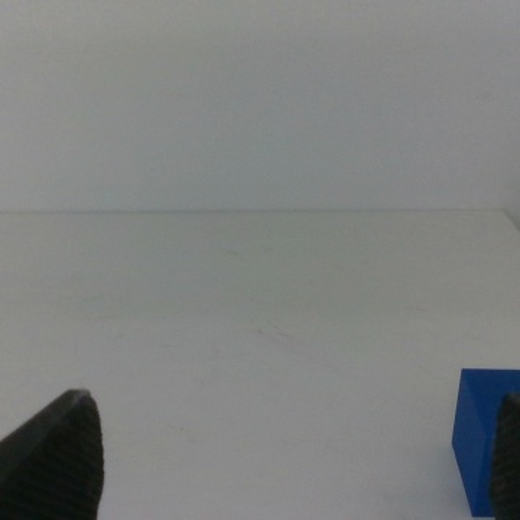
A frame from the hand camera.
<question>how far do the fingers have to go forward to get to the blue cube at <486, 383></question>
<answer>~7.0 inches.</answer>
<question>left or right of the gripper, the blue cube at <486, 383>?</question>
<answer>Right.</answer>
